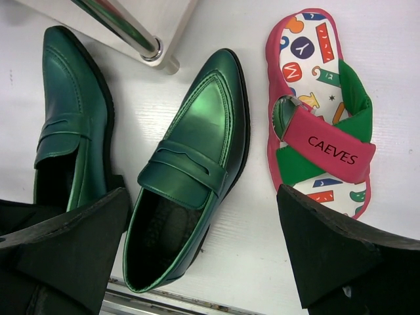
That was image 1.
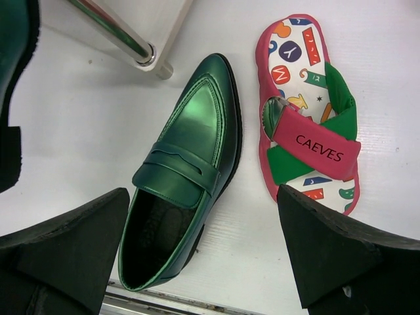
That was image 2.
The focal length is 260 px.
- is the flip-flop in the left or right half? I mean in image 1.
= right
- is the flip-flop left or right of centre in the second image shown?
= right
